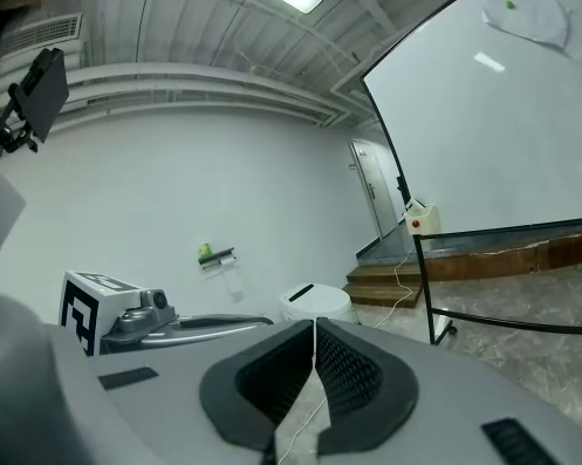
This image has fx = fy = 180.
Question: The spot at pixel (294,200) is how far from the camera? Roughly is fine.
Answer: 2.0 meters

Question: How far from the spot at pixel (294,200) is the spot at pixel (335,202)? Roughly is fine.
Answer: 0.7 meters

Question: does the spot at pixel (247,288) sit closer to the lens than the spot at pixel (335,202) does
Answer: yes

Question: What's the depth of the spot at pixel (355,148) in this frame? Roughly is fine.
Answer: 3.0 meters

